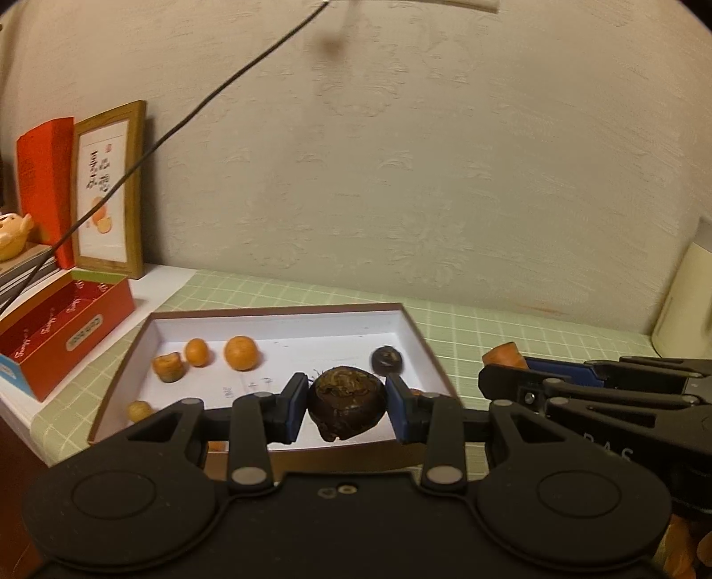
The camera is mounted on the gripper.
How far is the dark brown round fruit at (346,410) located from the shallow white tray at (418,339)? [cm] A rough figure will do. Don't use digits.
twenty-five centimetres
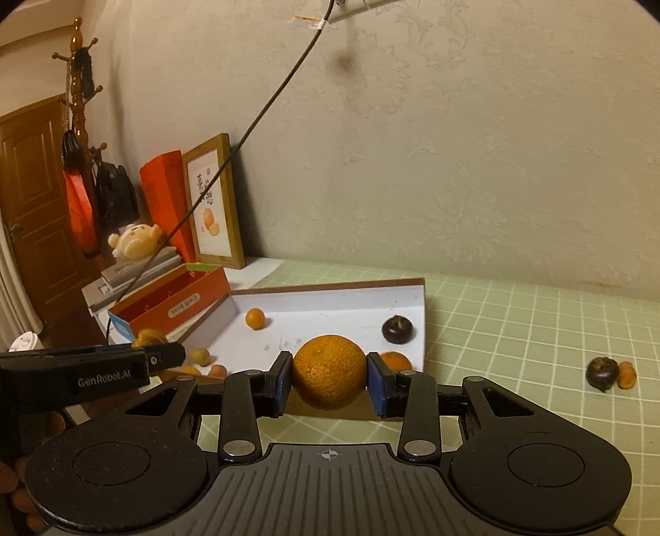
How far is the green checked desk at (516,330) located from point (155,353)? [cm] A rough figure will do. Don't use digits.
thirty-eight centimetres
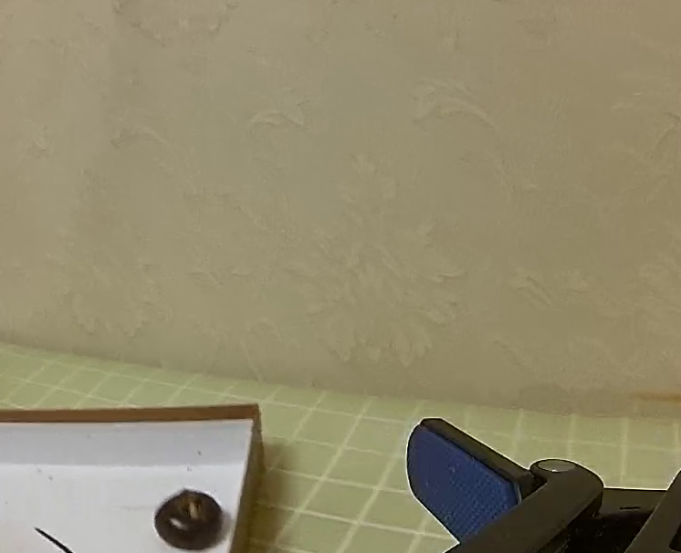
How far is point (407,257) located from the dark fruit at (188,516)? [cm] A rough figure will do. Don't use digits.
twenty-four centimetres
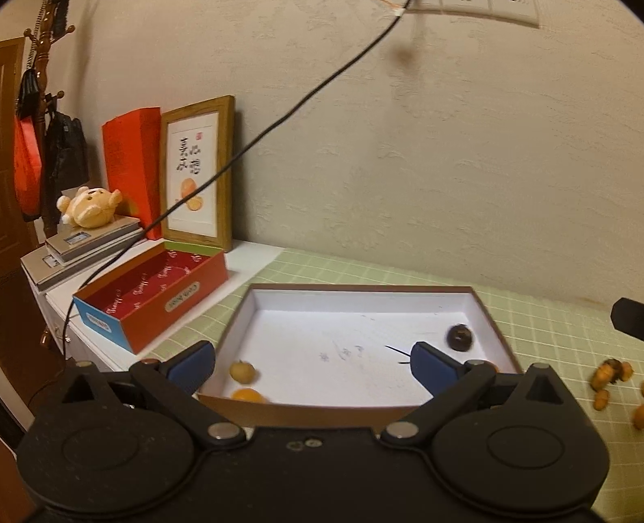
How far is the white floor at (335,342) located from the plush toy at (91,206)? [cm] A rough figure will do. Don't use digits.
seventy-one centimetres
